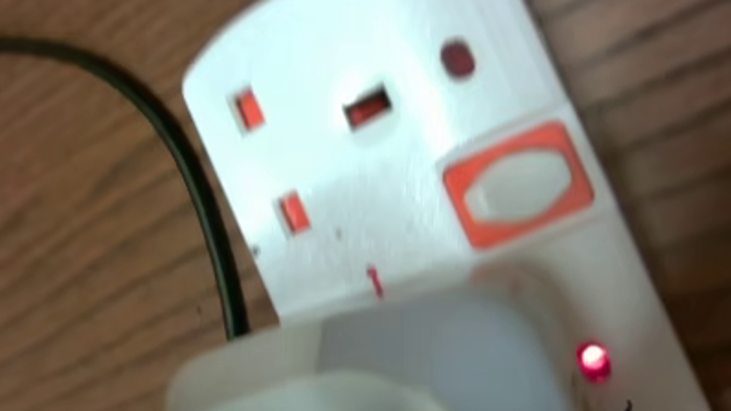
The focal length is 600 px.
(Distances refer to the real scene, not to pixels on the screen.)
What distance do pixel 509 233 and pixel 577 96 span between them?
3.6 cm

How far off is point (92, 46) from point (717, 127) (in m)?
0.15

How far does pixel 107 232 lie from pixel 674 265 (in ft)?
0.47

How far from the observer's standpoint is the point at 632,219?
11.9cm

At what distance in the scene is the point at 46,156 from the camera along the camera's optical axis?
17.2 cm

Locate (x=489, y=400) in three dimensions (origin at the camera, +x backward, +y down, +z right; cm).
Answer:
(-7.3, 2.4, 1.5)

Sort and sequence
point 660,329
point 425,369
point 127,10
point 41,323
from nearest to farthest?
point 425,369 < point 660,329 < point 127,10 < point 41,323

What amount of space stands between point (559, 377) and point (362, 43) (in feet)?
0.21

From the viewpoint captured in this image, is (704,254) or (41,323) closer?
(704,254)

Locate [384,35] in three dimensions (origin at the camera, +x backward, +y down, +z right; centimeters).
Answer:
(-10.6, -2.9, 0.3)

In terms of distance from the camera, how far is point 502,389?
73 mm

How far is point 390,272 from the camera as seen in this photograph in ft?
0.36

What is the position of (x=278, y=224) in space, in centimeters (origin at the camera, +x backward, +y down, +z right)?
(-11.7, 0.4, -1.7)

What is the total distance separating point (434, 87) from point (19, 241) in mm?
147

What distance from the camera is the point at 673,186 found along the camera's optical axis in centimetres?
11.6

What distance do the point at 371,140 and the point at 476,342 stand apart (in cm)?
4.6

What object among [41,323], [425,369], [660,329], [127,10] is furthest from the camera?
[41,323]

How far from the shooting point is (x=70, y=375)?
0.584ft

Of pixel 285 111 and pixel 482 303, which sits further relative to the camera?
pixel 285 111

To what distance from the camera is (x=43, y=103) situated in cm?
17.0

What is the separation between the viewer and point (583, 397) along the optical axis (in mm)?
84

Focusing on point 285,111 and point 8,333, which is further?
point 8,333

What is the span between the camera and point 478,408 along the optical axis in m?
0.07
